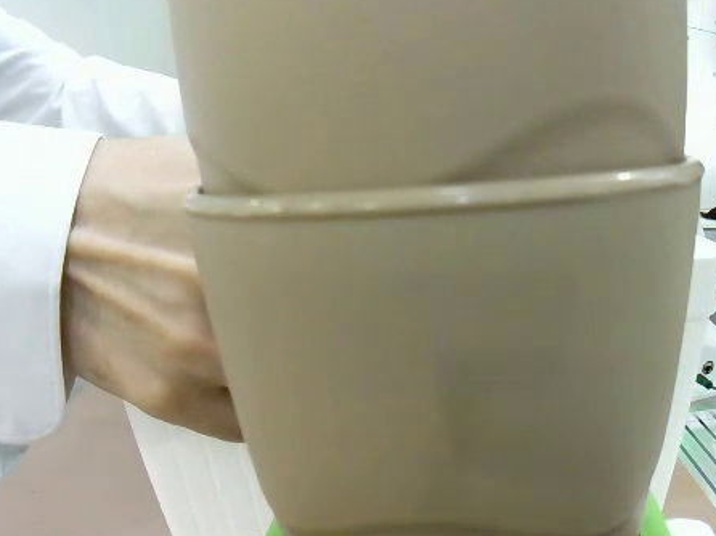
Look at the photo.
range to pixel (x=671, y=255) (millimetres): 62
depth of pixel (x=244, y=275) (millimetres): 66
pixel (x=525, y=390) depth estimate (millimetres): 63
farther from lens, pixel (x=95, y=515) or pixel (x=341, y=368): pixel (x=95, y=515)
